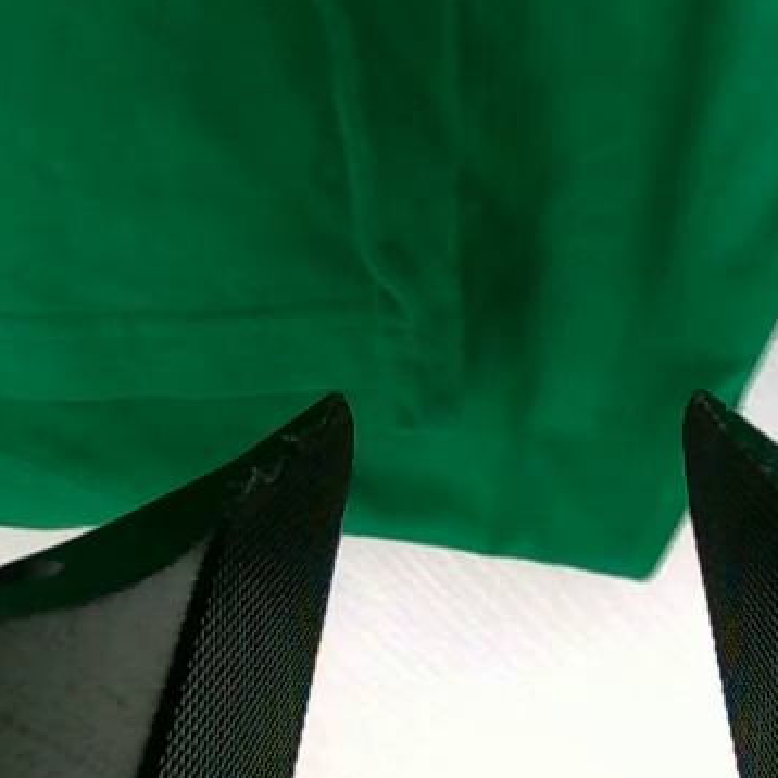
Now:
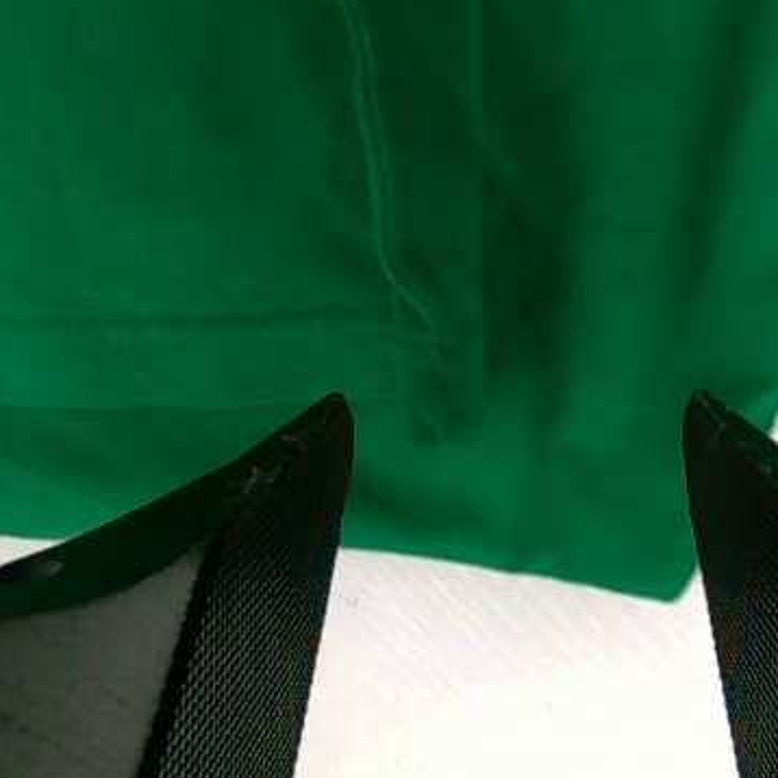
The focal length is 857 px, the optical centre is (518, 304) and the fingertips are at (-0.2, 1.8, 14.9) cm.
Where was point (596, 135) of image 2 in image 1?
[566, 134]
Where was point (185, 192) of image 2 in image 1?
[176, 191]
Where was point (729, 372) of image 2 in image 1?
[696, 357]
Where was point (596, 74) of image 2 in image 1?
[565, 77]
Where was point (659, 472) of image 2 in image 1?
[632, 456]
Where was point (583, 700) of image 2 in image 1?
[563, 682]
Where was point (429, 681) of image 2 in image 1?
[413, 665]
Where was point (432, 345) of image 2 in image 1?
[410, 332]
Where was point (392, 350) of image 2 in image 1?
[373, 340]
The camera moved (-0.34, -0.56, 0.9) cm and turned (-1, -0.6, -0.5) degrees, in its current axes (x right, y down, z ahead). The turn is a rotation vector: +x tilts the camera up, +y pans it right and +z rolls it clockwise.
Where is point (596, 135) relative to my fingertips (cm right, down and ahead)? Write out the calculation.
Match in image 1: (566, 134)
Lens distortion: small
Without the rotation = (566, 134) rotated by (1, 0.6, 0.5) degrees = (577, 119)
Shift in x = 577 - 596 = -19 px
Pixels from centre = 577 - 518 = 59 px
Depth = (focal length * move right - pixels from centre * move ahead) / shift = (857 * (-0.34) - 59 * 0.9) / (-19) = (-291.38 - 53.1) / (-19) = -344.48 / (-19) = 18.1 cm
Right of the camera = (x - centre x) * depth / focal length = (596 - 518) * 18.1 / 857 = 1.6 cm
Down from the camera = (y - centre y) * depth / focal length = (135 - 304) * 18.1 / 857 = -3.6 cm
Offset = (right, down, depth) - fingertips = (1.6, -3.6, 18.1) - (-0.2, 1.8, 14.9) = (1.8, -5.4, 3.2) cm
Would closing now pinch that exact spot? no
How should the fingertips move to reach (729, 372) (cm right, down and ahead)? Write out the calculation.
Match in image 1: (696, 357)
Lens distortion: small
Without the rotation = (696, 357) rotated by (1, 0.6, 0.5) degrees = (705, 344)
Shift in y = 344 - 372 = -28 px
Pixels from centre = 344 - 304 = 40 px
Depth = (focal length * move down - pixels from centre * move ahead) / shift = (857 * (-0.56) - 40 * 0.9) / (-28) = (-479.92 - 36) / (-28) = -515.92 / (-28) = 18.4 cm
Right of the camera = (x - centre x) * depth / focal length = (729 - 518) * 18.4 / 857 = 4.5 cm
Down from the camera = (y - centre y) * depth / focal length = (372 - 304) * 18.4 / 857 = 1.5 cm
Offset = (right, down, depth) - fingertips = (4.5, 1.5, 18.4) - (-0.2, 1.8, 14.9) = (4.7, -0.3, 3.5) cm
Would closing now pinch that exact spot? no
